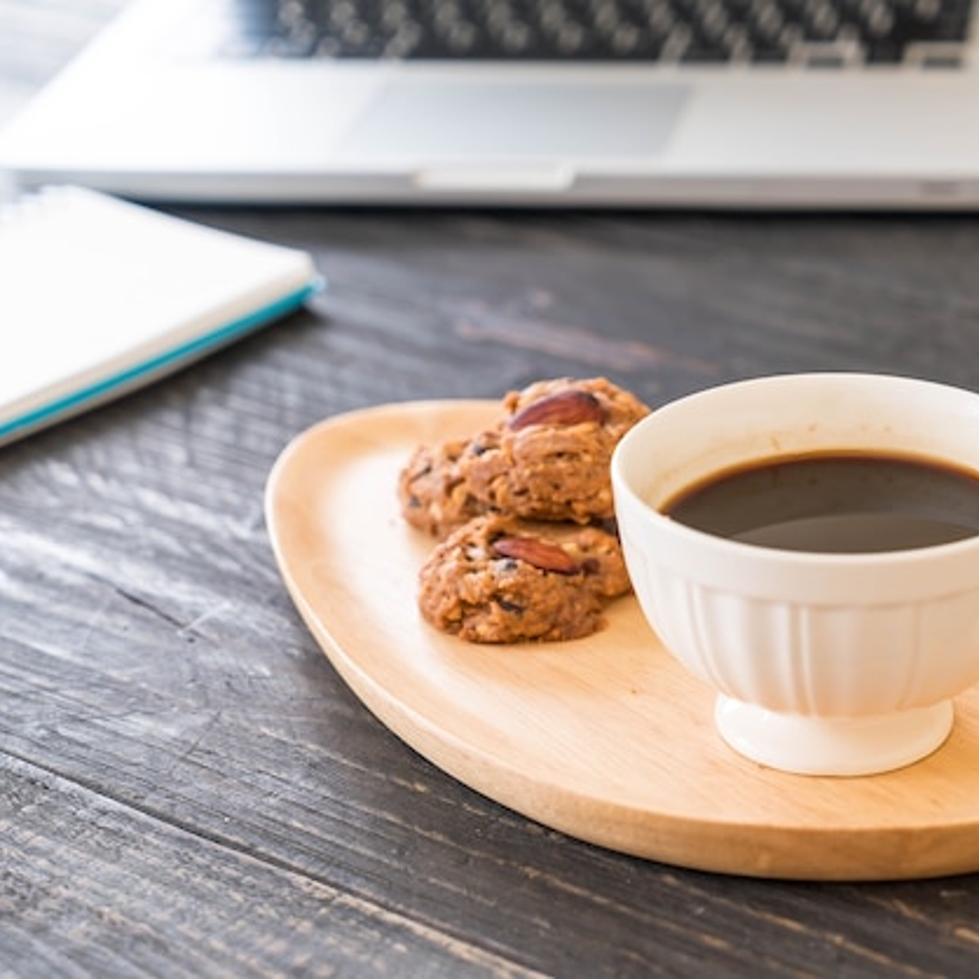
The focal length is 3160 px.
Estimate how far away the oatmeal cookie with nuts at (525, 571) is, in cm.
63.6
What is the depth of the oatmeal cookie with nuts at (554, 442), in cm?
64.6
